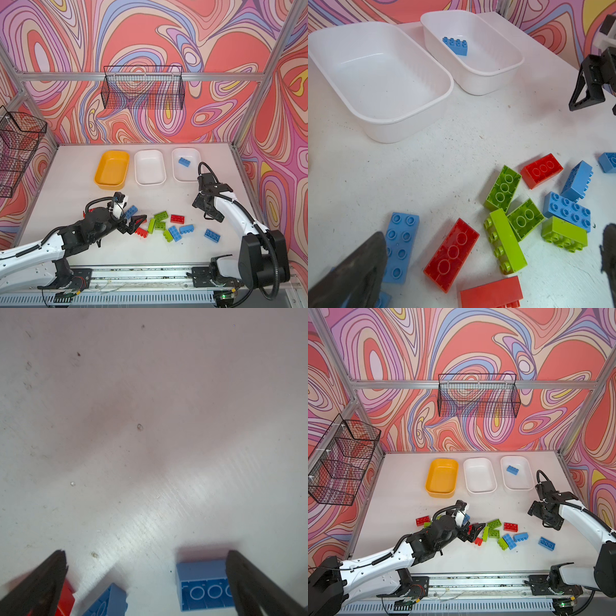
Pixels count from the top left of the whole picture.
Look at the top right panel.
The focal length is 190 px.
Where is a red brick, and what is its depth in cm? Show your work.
Location: (452, 255)
Endpoints: (440, 246), (463, 263)
Span in pixels = sqrt((463 - 440)^2 + (263 - 246)^2) = 29 px
True span ≈ 3.2 cm
Distance = focal length * true span / span in pixels = 190 * 3.2 / 29 = 21.0 cm
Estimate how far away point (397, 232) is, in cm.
21.8
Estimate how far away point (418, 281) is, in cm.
21.1
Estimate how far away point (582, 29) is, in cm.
59.0
